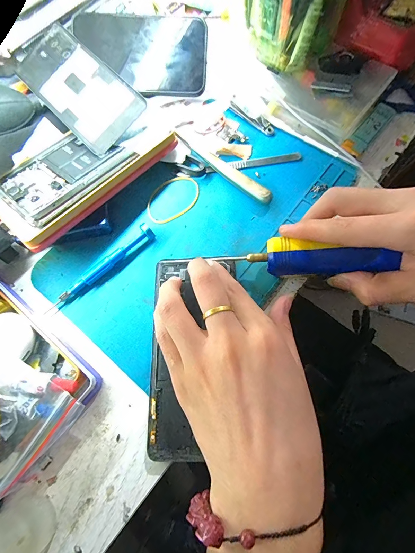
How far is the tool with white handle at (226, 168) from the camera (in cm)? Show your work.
Opposite edges: (179, 128), (269, 203)
Actual size across the line of sight: about 12.2 cm
Apparent size = sqrt((269 - 179)^2 + (203 - 128)^2) = 117 px
Focal length: about 280 px
Distance = focal length * actual size / apparent size = 280 * 12.2 / 117 = 29.2 cm
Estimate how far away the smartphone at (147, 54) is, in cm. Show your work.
Opposite edges: (71, 31), (207, 39)
Actual size across the line of sight: about 14.9 cm
Apparent size = sqrt((207 - 71)^2 + (39 - 31)^2) = 136 px
Distance = focal length * actual size / apparent size = 280 * 14.9 / 136 = 30.7 cm
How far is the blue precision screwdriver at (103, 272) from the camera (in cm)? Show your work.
Opposite edges: (45, 314), (148, 226)
Actual size across the line of sight: about 12.5 cm
Apparent size = sqrt((148 - 45)^2 + (314 - 226)^2) = 135 px
Distance = focal length * actual size / apparent size = 280 * 12.5 / 135 = 25.9 cm
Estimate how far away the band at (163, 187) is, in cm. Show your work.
Opposite edges: (147, 215), (198, 184)
Actual size across the line of sight: about 6.2 cm
Apparent size = sqrt((198 - 147)^2 + (215 - 184)^2) = 60 px
Distance = focal length * actual size / apparent size = 280 * 6.2 / 60 = 28.9 cm
